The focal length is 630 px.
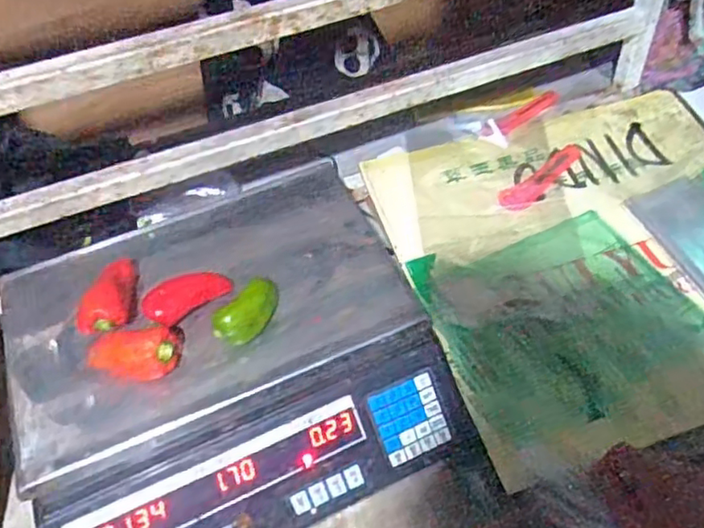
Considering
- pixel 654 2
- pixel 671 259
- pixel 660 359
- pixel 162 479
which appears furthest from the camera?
pixel 654 2

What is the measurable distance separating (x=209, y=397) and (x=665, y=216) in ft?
1.728

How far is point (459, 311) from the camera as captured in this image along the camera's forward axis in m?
0.626

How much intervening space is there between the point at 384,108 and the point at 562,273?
0.260 metres

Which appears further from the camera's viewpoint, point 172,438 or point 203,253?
point 203,253

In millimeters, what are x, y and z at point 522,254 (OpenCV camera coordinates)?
(186, -10, 679)

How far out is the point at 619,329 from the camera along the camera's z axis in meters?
0.610

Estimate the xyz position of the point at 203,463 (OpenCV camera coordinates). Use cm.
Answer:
(-11.7, 15.7, 50.2)

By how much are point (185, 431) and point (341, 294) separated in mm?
167

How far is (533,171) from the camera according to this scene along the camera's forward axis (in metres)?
0.753

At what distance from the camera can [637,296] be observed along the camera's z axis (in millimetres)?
632

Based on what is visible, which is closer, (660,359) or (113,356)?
(113,356)

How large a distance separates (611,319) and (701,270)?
126 mm

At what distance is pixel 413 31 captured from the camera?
0.968 metres

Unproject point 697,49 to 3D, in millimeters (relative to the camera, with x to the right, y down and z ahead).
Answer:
(442, -274, 788)

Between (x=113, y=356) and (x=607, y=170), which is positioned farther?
(x=607, y=170)

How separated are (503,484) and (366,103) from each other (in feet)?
1.318

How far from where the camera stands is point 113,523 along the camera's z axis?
19.33 inches

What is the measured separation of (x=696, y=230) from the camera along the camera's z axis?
0.674 meters

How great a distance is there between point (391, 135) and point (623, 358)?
1.372ft

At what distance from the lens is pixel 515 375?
584 millimetres

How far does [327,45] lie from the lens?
3.263 ft

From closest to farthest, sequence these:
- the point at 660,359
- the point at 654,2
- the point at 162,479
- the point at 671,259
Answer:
the point at 162,479, the point at 660,359, the point at 671,259, the point at 654,2
